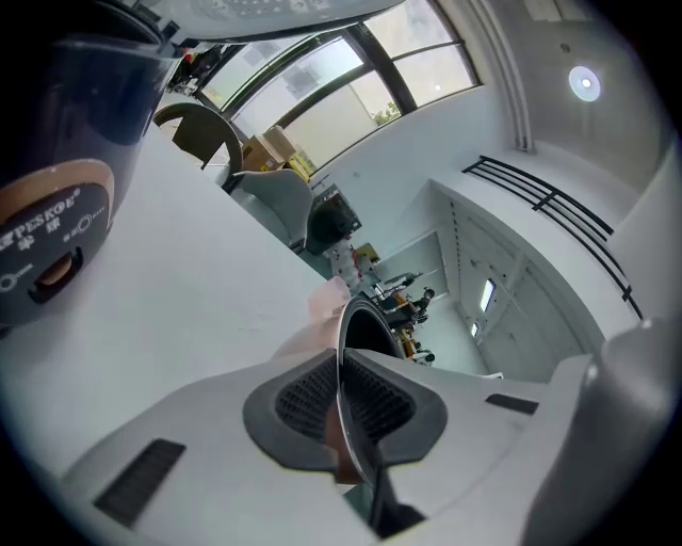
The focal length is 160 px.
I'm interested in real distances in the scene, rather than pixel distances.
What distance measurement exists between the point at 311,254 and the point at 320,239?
1.054ft

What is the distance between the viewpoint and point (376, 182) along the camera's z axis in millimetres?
2868

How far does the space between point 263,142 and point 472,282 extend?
19.084ft

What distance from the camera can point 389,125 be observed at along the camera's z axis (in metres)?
2.220

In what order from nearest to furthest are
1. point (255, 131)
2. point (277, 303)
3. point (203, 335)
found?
point (203, 335), point (277, 303), point (255, 131)

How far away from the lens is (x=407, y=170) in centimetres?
271.9

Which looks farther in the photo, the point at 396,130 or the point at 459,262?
the point at 459,262

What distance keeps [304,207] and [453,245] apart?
471.0 centimetres

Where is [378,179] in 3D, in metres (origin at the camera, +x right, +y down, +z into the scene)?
(0.738, -1.740, 2.829)

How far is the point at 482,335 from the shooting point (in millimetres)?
4361

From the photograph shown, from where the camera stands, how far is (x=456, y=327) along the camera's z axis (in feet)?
18.440

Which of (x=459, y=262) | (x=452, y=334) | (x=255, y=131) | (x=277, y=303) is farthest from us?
(x=452, y=334)

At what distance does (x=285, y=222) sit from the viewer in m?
1.012

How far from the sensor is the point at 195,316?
171 mm

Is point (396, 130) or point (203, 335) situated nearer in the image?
point (203, 335)

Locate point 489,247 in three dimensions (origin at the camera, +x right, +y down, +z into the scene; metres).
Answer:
(2.893, -0.438, 2.478)

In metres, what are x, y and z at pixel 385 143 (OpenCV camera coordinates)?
(0.794, -2.247, 2.385)

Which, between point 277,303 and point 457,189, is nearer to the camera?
point 277,303

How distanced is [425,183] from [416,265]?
2414 millimetres

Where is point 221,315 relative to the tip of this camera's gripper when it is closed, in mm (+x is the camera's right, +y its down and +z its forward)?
(-187, 14, 98)

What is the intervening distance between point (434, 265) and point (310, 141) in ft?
15.449

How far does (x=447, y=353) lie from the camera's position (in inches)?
212.96

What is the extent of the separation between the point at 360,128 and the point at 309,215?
200.5cm

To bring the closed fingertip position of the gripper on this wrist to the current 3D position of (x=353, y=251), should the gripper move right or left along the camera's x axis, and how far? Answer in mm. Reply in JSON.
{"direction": "right", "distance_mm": 270}

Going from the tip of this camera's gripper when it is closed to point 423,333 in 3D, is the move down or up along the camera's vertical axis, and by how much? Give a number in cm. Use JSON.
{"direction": "down", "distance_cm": 267.6}

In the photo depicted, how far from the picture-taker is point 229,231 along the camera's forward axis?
0.964 ft

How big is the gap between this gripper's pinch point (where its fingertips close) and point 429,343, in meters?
7.600
